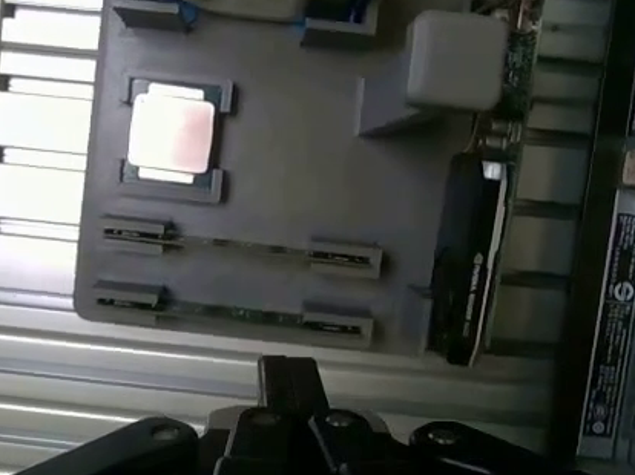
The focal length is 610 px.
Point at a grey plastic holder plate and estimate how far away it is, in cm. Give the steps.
Pixel: (307, 181)
Endpoints: (258, 337), (290, 27)
Apparent span = √((290 − 258)² + (337 − 27)²) = 312 px
Physical span ≈ 16.8 cm
Distance = focal length × physical span ÷ apparent span = 610 × 16.8 ÷ 312 = 32.8 cm
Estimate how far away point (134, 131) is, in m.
0.312
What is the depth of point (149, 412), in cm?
34.3
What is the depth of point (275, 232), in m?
0.326
